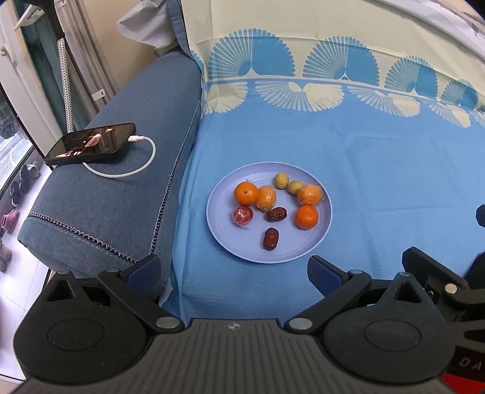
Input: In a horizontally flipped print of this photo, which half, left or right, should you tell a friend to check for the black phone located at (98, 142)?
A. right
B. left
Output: A.
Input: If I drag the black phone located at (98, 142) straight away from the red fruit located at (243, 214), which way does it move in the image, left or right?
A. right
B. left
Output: B.
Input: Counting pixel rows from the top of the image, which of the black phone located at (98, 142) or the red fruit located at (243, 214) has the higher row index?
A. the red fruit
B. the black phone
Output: A.
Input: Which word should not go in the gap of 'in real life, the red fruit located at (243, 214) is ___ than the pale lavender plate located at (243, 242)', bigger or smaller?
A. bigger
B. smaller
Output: A.
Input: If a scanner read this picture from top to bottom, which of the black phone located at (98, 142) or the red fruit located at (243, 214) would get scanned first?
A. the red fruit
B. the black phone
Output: B.
